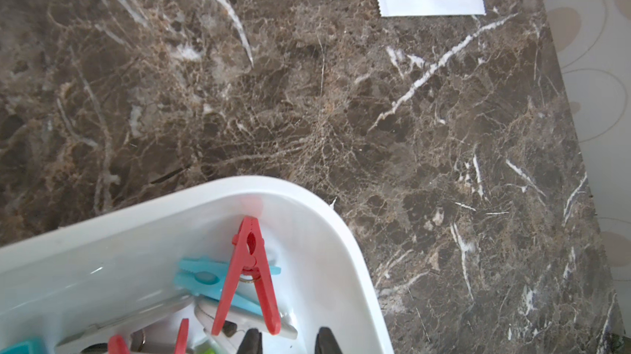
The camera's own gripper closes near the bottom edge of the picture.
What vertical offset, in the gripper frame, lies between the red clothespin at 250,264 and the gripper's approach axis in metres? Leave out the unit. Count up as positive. 0.006
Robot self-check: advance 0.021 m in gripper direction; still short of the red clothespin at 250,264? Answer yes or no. yes
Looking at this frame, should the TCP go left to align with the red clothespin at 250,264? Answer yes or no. yes
